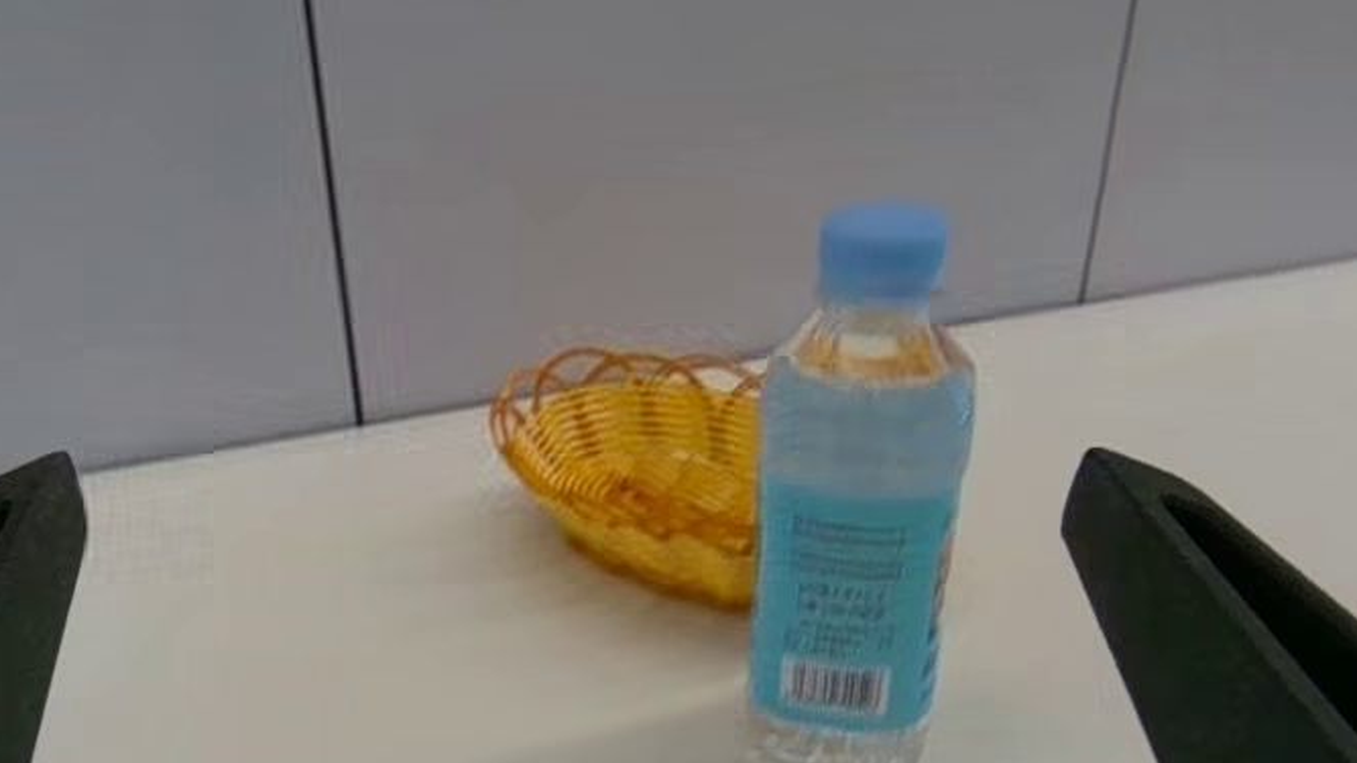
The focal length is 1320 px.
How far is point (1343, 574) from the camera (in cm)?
48.7
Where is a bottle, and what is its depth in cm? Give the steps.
Location: (867, 379)
Endpoints: (759, 489), (957, 498)
Size in the image = √((957 − 759)² + (498 − 489)²) = 198 px
Actual size ≈ 5.3 cm
Distance from the camera = focal length × actual size / size in the image = 1320 × 5.3 / 198 = 35.3 cm
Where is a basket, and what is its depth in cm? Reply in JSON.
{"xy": [623, 426], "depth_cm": 57.0}
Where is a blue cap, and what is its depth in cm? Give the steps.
Location: (875, 237)
Endpoints: (820, 252), (947, 252)
Size in the image = 947 − 820 = 127 px
Actual size ≈ 3.1 cm
Distance from the camera = focal length × actual size / size in the image = 1320 × 3.1 / 127 = 32.2 cm
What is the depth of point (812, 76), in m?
0.617
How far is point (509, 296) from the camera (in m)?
0.640
